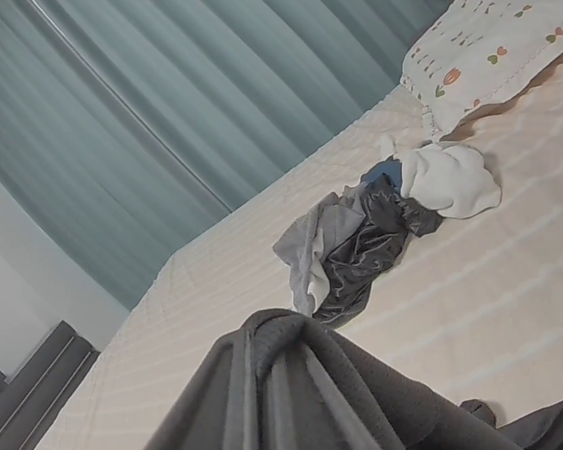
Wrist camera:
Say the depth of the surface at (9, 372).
Approximately 225.9 centimetres

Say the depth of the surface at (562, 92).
Approximately 51.4 centimetres

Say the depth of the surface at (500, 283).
Approximately 42.0 centimetres

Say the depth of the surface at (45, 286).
Approximately 257.0 centimetres

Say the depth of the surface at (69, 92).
Approximately 189.9 centimetres

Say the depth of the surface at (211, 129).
Approximately 188.8 centimetres

